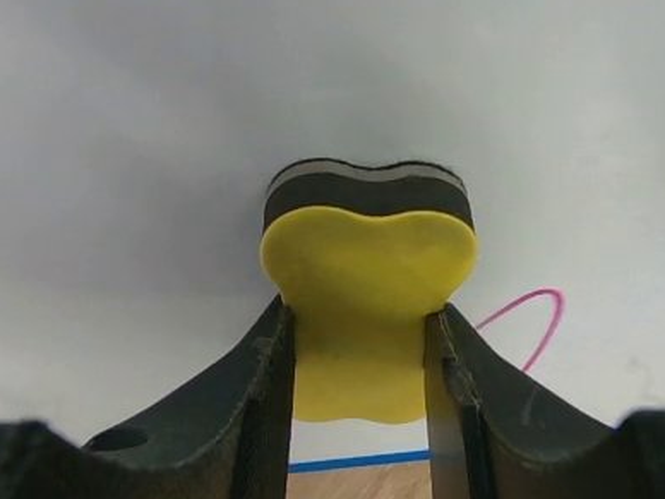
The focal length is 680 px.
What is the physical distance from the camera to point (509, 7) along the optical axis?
0.344ft

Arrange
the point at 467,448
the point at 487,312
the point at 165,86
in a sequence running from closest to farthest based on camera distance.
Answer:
the point at 467,448 < the point at 165,86 < the point at 487,312

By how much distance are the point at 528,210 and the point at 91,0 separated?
0.09 m

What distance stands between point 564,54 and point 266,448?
80 millimetres

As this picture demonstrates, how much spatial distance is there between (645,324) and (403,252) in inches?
3.51

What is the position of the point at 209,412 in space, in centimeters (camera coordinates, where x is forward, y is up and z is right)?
(8.6, -2.0, -1.5)

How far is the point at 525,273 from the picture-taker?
0.496 feet

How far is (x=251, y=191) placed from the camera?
12.8 centimetres

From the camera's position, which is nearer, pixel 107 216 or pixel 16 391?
pixel 107 216

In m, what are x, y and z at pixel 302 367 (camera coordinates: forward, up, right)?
(0.143, -0.025, -0.006)

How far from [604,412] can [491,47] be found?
139 mm

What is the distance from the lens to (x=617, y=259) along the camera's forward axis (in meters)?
0.15

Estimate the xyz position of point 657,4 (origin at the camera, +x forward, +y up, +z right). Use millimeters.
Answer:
(107, 41, 54)

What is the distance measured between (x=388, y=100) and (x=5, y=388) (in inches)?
4.59

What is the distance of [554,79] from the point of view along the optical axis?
0.377 ft

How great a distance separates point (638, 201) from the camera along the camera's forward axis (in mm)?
137

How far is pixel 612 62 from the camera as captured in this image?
0.373ft

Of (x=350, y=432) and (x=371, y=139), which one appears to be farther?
(x=350, y=432)

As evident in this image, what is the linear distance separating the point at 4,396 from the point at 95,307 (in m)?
0.04

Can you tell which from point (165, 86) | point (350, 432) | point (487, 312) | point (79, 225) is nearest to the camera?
point (165, 86)

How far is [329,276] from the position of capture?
12.2cm

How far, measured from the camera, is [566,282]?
0.510 feet

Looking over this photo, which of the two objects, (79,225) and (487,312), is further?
(487,312)
